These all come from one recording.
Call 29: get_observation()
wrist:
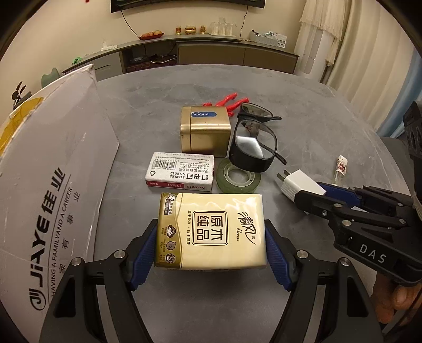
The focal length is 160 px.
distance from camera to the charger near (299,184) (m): 0.144
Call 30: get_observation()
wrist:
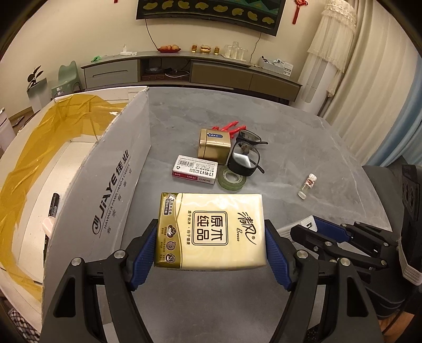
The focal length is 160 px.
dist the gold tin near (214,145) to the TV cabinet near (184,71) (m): 1.557
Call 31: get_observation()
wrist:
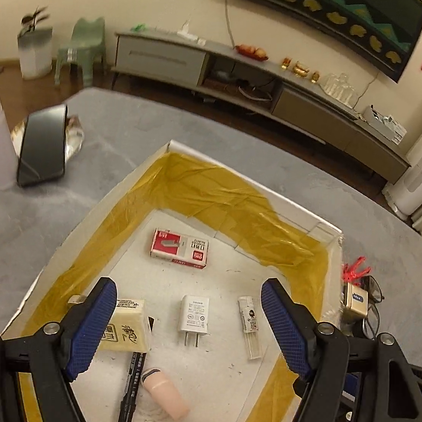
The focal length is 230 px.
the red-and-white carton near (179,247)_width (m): 0.037
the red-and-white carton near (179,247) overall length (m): 0.071
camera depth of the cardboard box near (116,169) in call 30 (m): 0.151
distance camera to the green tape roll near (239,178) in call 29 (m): 0.167
